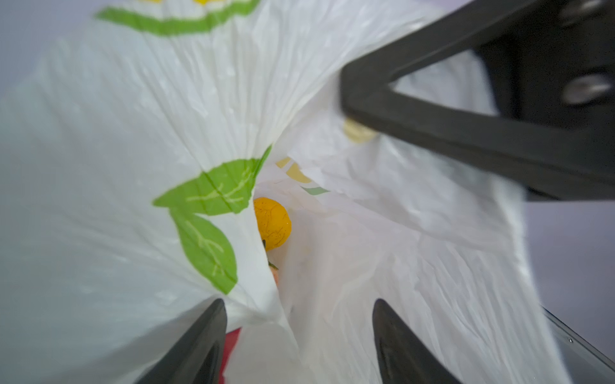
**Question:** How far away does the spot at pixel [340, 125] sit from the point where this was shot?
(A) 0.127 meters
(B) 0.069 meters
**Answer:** B

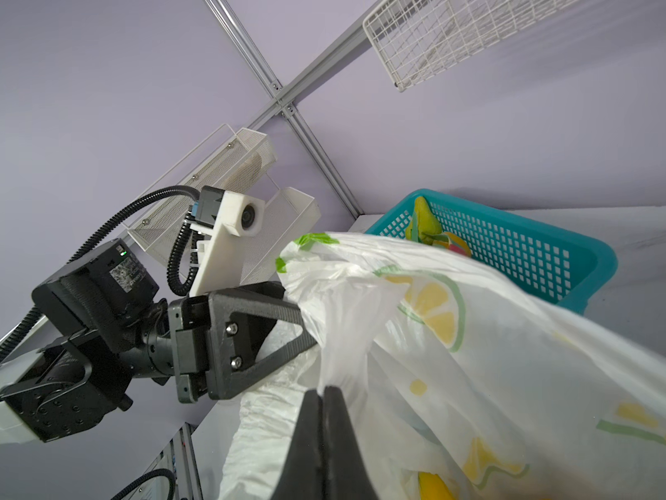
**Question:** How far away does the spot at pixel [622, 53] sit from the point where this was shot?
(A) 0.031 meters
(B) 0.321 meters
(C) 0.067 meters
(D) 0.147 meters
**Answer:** B

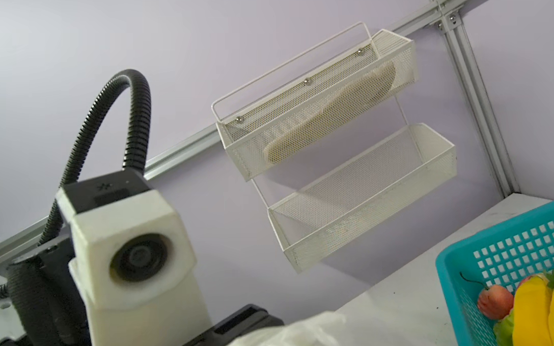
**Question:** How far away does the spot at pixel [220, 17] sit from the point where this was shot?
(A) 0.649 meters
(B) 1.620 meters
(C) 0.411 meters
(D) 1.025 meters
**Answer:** A

